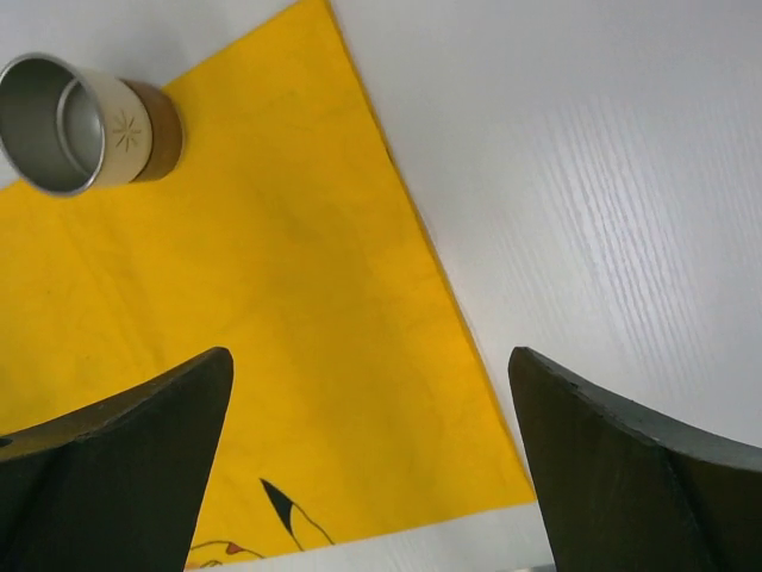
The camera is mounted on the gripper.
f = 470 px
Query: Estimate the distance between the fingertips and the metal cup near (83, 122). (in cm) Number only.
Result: 28.6
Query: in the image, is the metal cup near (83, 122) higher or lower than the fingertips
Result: higher
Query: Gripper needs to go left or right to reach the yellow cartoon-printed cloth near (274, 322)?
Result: left
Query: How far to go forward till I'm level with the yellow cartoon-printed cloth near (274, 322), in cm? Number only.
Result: 13.0
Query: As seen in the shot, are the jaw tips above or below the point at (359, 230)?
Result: below
